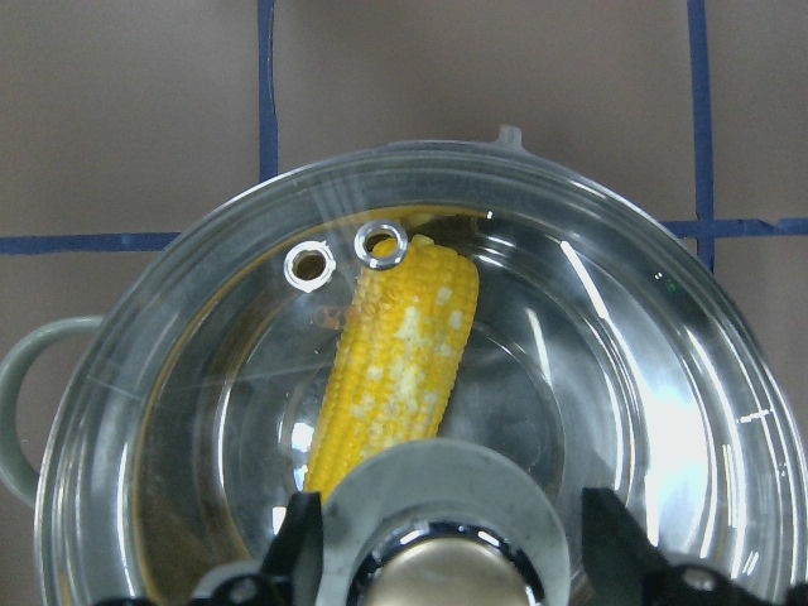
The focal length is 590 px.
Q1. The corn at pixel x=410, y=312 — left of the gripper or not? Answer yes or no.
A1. Yes.

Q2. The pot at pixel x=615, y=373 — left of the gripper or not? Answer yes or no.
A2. No.

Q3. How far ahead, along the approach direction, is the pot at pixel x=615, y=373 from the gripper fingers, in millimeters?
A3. The axial distance from the jaws to the pot at pixel x=615, y=373 is 87 mm.

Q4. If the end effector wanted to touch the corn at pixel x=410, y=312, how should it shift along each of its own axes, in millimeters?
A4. The hand-frame displacement from the fingertips to the corn at pixel x=410, y=312 is 11 mm left, 47 mm up and 73 mm forward.

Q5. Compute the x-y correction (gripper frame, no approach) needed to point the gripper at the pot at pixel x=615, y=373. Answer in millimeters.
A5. The in-plane displacement from the gripper axis to the pot at pixel x=615, y=373 amounts to 74 mm right and 21 mm up.

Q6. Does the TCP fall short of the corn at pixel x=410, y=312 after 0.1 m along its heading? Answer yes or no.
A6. No.

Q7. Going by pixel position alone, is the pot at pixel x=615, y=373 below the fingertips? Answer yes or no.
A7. No.

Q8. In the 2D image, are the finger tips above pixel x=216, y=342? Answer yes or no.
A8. No.

